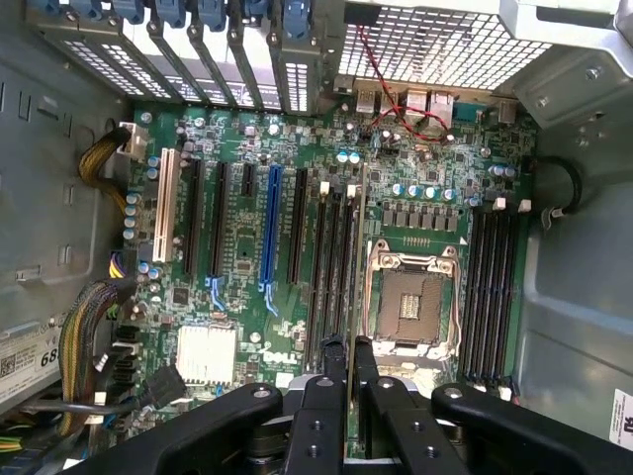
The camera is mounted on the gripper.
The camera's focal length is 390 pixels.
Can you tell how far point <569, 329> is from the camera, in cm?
The depth of point <569, 329> is 25.9 cm.

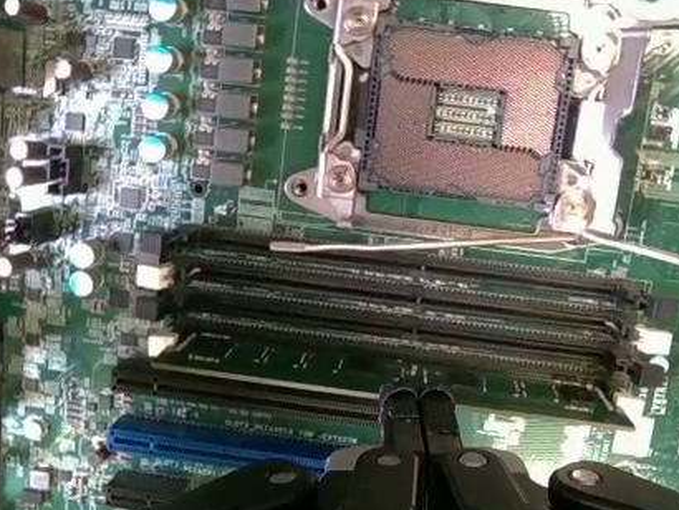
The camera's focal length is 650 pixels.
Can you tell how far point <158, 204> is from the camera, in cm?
The depth of point <158, 204> is 20.9 cm.

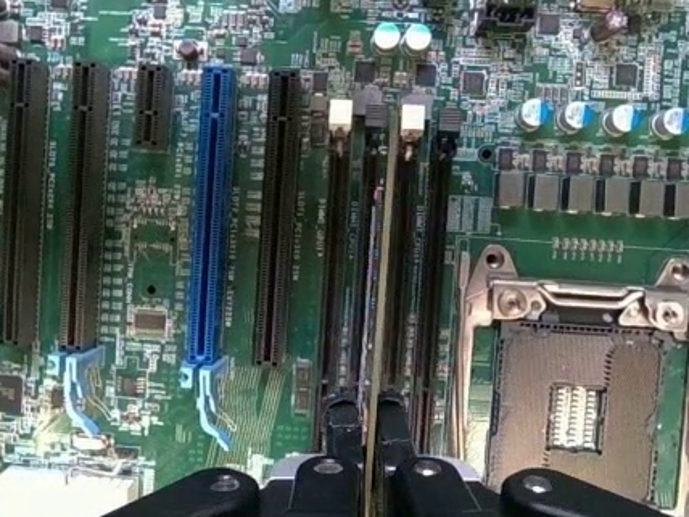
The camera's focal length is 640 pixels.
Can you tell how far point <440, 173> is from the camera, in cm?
The depth of point <440, 173> is 19.4 cm.

